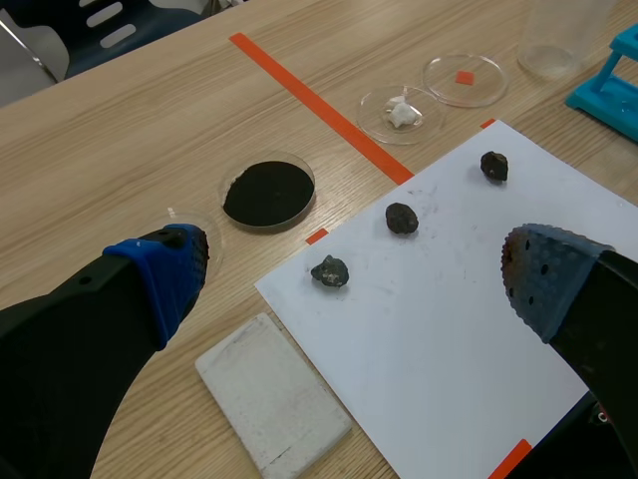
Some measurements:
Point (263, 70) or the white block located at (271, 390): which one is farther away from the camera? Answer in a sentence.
In terms of distance to the camera, between point (263, 70) and the white block located at (271, 390) the larger belongs to point (263, 70).
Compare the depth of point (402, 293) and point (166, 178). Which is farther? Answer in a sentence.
Of point (402, 293) and point (166, 178), the one farther from the camera is point (166, 178).
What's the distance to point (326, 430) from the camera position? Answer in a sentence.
From where the picture was taken, point (326, 430) is about 24.5 centimetres away.
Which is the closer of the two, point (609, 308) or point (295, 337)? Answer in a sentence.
In this photo, of point (609, 308) and point (295, 337), the one closer to the camera is point (609, 308).
